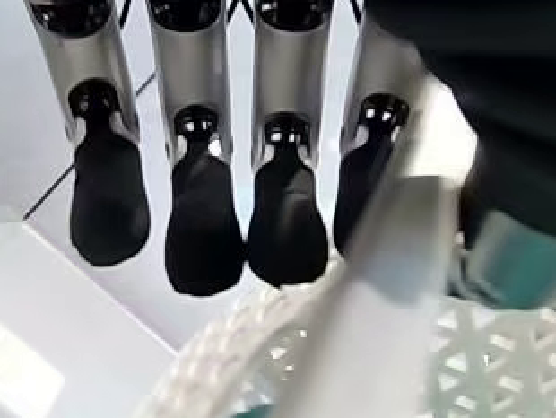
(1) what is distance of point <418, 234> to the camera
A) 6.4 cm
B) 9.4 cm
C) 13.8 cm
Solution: B
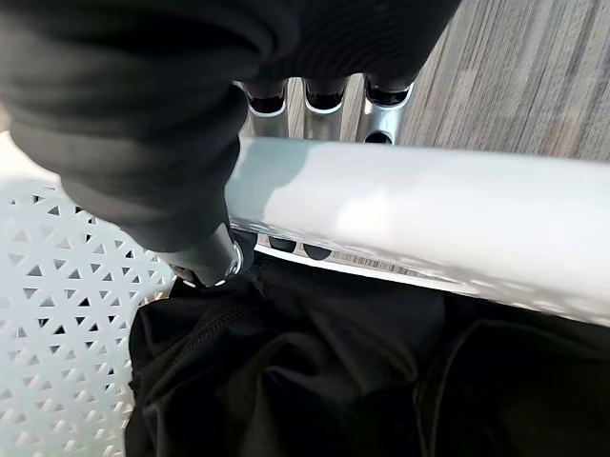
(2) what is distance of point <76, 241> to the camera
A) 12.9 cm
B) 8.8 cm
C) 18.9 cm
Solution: C
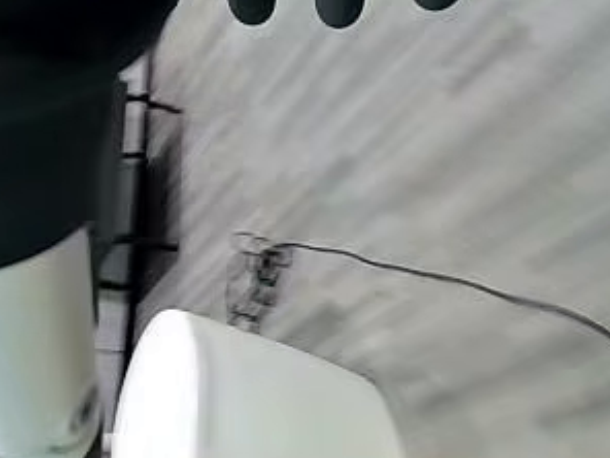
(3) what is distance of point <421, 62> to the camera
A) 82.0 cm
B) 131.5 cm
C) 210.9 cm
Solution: B
